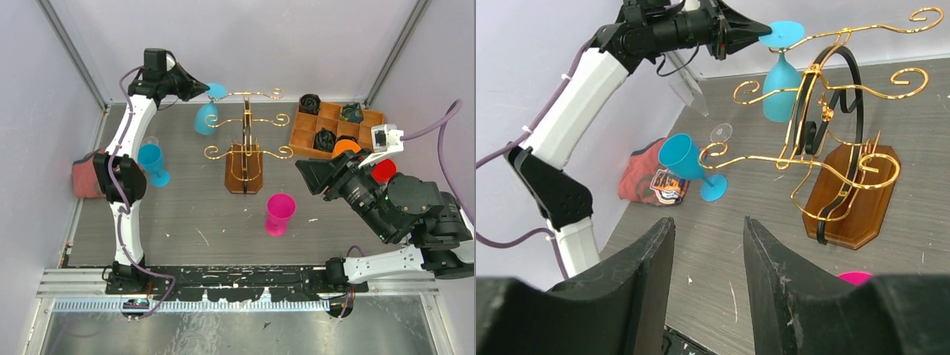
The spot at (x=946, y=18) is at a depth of 646 mm.
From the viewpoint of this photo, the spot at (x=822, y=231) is 526 mm away.
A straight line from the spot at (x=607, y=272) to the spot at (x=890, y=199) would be 599 mm long.
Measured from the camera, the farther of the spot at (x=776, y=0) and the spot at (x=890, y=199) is the spot at (x=776, y=0).
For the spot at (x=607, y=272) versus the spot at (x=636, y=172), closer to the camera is the spot at (x=607, y=272).
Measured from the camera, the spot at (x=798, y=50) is 858 mm away.
